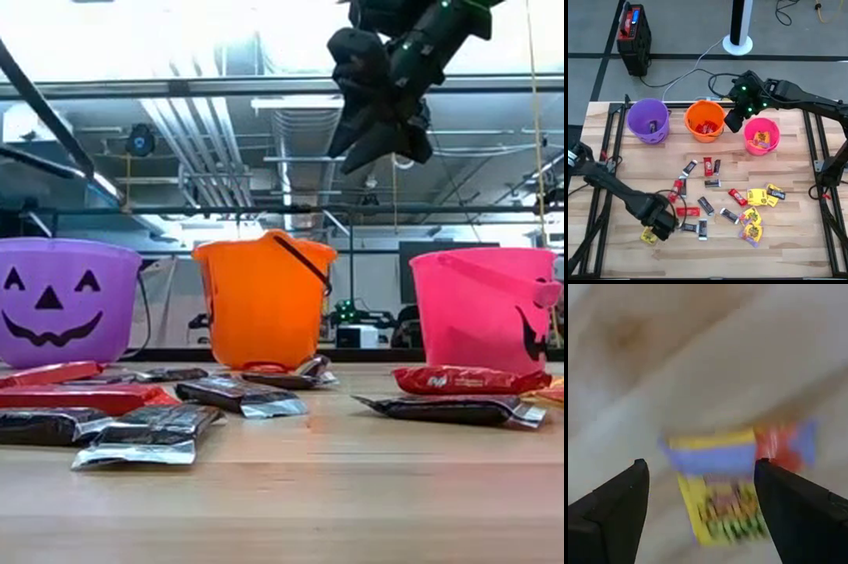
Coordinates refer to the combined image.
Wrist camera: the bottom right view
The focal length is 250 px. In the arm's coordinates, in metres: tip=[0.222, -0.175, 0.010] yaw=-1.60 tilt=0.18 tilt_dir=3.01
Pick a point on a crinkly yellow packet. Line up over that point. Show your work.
Crinkly yellow packet: at (720, 490)
Going straight down, the gripper lands at: (701, 447)
Offset right in the image ≈ 0.012 m
Offset up in the image ≈ -0.027 m
Image right, in the arm's axes = (cos(yaw), sin(yaw)) = (cos(-1.60), sin(-1.60)) = (-0.029, -1.000)
Image up, in the arm's axes = (-sin(yaw), cos(yaw)) = (1.000, -0.029)
Move = offset right * image right + offset up * image up = 0.012 * (-0.029, -1.000) + (-0.027) * (1.000, -0.029) = (-0.027, -0.011) m
Target = tip + move = (0.222, -0.175) + (-0.027, -0.011) = (0.195, -0.186) m
Length of the move = sqrt((-0.027)^2 + (-0.011)^2) = 0.029 m
Already lined up (within 0.02 m)? 0.029 >= 0.02, so no
